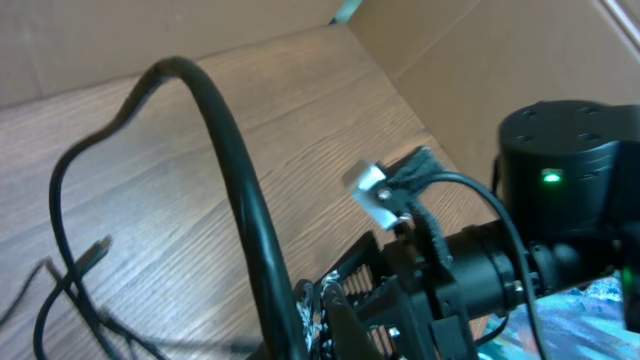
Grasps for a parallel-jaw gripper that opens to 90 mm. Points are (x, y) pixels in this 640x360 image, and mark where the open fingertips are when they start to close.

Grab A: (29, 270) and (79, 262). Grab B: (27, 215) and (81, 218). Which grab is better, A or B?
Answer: B

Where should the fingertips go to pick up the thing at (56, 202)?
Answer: [[38, 202], [72, 203]]

